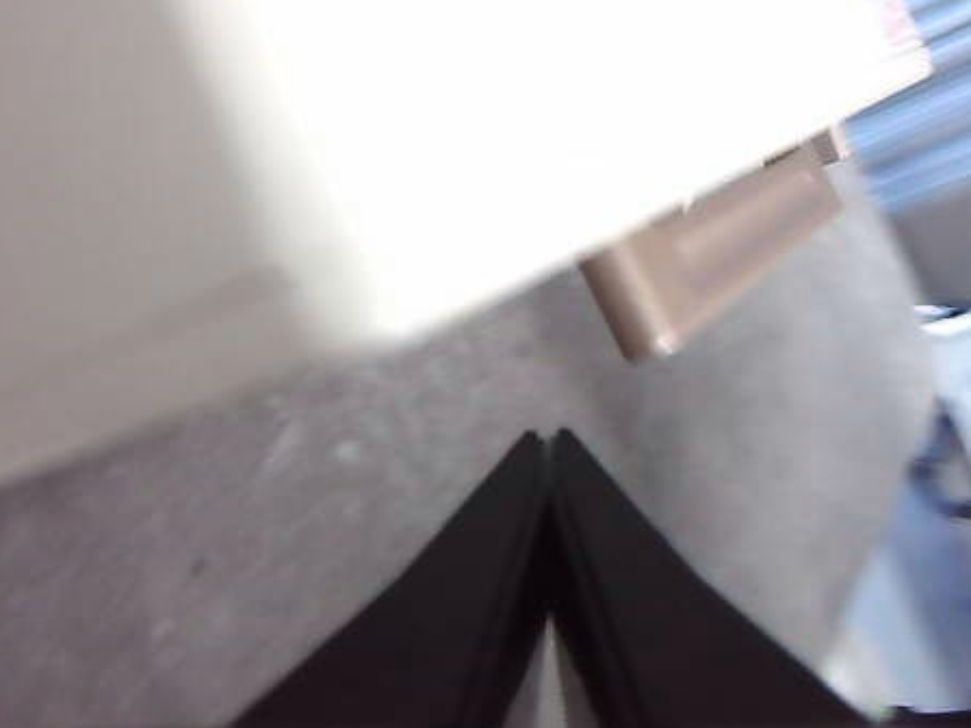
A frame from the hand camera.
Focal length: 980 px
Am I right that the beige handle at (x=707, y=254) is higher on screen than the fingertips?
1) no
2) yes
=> 2
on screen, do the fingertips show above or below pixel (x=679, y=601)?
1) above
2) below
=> 1
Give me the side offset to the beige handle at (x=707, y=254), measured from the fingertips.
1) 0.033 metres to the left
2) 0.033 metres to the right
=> 2
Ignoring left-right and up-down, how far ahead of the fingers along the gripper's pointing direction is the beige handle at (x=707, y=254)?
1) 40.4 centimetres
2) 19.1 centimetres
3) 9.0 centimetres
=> 3
